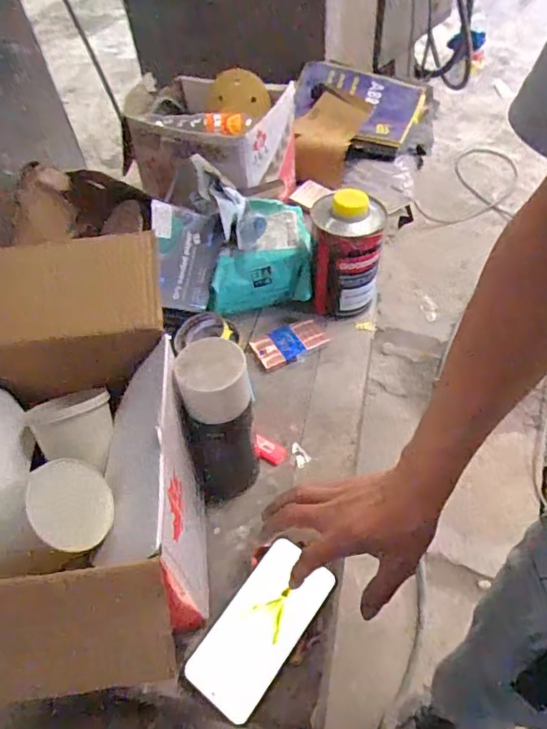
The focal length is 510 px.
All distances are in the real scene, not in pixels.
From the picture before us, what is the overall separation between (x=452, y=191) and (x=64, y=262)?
2.000 m

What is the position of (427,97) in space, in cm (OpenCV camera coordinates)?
(34.4, -59.5, 114.6)

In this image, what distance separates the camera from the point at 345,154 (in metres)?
0.962

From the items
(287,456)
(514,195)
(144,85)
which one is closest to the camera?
(287,456)

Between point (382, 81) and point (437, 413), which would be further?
point (382, 81)

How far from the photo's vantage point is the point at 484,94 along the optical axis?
8.190 ft

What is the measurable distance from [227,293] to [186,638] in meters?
0.420

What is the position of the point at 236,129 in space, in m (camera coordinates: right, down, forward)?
(-0.060, -0.380, 0.832)

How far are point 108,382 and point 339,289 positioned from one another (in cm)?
34.1

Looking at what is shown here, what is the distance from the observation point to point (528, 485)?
1430 mm

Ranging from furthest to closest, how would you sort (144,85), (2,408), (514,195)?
(514,195)
(144,85)
(2,408)

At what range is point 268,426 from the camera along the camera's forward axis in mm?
632

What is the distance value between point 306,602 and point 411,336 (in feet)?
4.308

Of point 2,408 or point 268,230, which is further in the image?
point 268,230

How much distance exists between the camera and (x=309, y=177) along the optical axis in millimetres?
942

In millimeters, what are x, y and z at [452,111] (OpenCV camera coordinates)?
(850, -1199, 2439)

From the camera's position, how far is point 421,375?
1.643m

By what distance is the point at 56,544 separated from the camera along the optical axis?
37.9 centimetres

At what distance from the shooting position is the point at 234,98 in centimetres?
85.8

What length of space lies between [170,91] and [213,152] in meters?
0.182

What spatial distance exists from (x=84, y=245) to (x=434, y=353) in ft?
4.538

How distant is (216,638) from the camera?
47.7 cm

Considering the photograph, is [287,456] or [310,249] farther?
[310,249]
